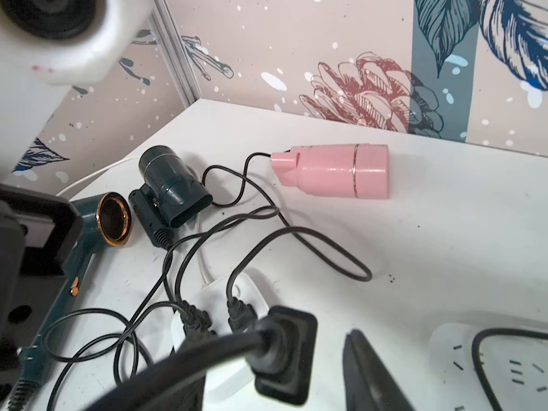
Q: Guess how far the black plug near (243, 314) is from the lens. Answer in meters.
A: It's roughly 0.31 meters from the lens.
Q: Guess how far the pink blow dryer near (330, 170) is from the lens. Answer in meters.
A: It's roughly 0.42 meters from the lens.
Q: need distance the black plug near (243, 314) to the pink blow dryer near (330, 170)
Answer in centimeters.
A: About 20 centimeters.
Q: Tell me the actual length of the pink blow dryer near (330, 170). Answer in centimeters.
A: About 15 centimeters.
